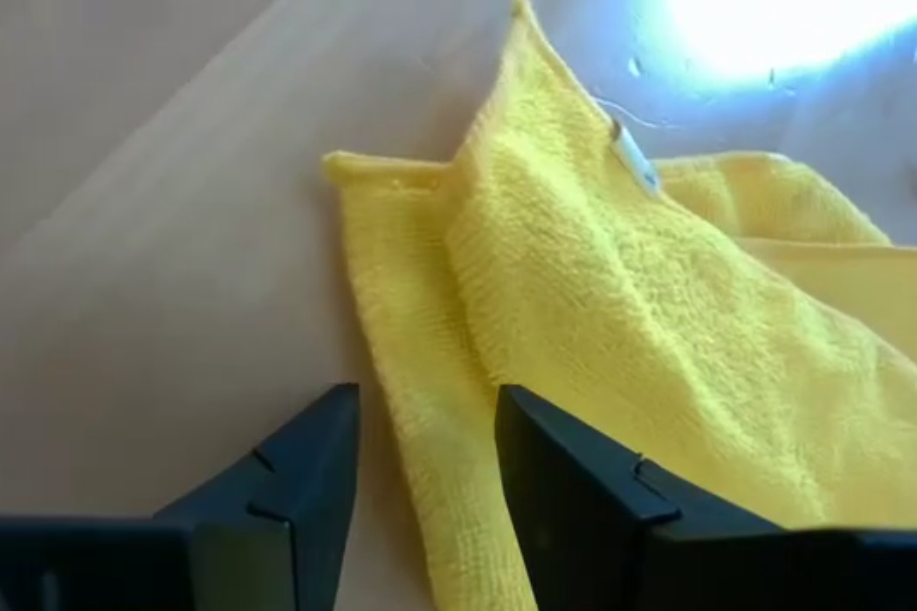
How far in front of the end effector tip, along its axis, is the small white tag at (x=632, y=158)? Something like 5.1 centimeters.
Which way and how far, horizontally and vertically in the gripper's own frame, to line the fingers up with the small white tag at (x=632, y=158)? It's 5.5 centimeters to the right and 4.4 centimeters up in the gripper's frame.
